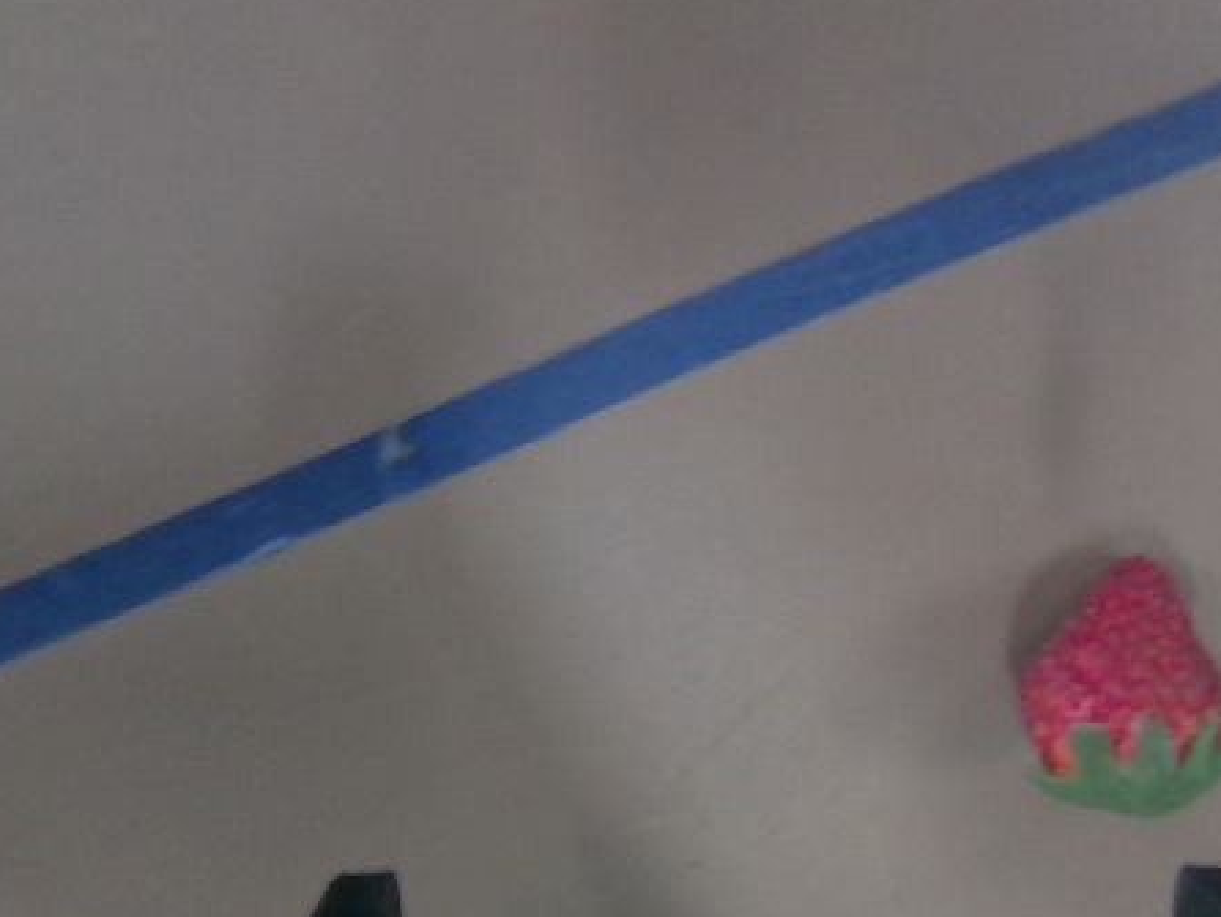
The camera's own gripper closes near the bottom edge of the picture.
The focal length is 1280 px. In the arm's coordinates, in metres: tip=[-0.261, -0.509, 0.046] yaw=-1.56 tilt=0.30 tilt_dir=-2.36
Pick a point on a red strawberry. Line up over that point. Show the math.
Red strawberry: at (1123, 696)
Where the gripper would land: (712, 727)
Gap right in the image ≈ 0.056 m
Gap up in the image ≈ 0.010 m
Image right, in the arm's axes = (cos(yaw), sin(yaw)) = (cos(-1.56), sin(-1.56)) = (0.011, -1.000)
Image up, in the arm's axes = (-sin(yaw), cos(yaw)) = (1.000, 0.011)
Move = gap right × image right + gap up × image up = 0.056 × (0.011, -1.000) + 0.010 × (1.000, 0.011) = (0.011, -0.056) m
Goal = tip + move = (-0.261, -0.509) + (0.011, -0.056) = (-0.250, -0.565) m
Distance to move = √(0.011² + (-0.056)²) = 0.057 m
Lined up before the move (within 0.02 m)? 0.057 ≥ 0.02, so no
